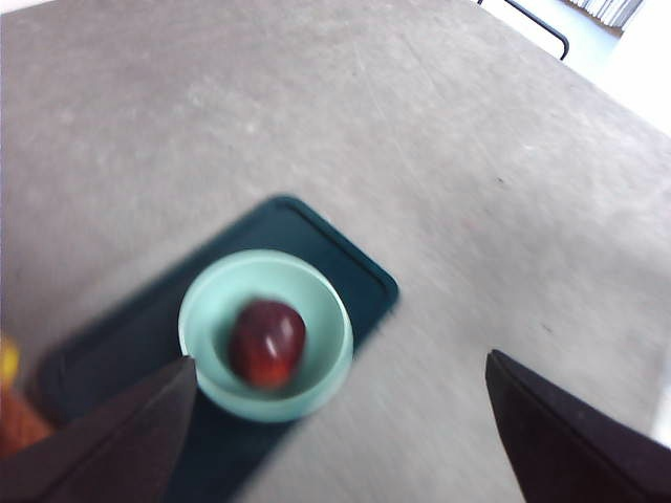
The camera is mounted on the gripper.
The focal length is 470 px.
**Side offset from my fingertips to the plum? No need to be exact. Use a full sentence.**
Relative to the jaws, the side-to-side position of the plum is 57 millimetres left.

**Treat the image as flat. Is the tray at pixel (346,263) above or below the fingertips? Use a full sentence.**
In the image, the tray at pixel (346,263) is above the fingertips.

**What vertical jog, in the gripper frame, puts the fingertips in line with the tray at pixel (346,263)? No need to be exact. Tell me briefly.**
It's 101 millimetres down.

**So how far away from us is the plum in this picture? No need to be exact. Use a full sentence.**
The distance between the lens and the plum is 351 millimetres.

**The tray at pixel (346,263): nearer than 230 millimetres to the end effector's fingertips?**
no

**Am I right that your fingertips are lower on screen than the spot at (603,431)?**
No.

